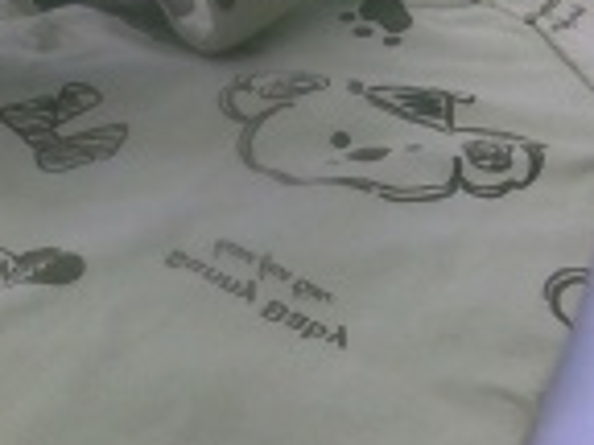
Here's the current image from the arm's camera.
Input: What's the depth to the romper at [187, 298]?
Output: 0.217 metres
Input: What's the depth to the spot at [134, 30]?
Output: 0.322 metres
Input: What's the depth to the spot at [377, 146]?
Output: 0.276 metres
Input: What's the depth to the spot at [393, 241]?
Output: 0.237 metres
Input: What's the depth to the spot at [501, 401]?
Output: 0.197 metres
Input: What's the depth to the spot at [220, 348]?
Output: 0.205 metres
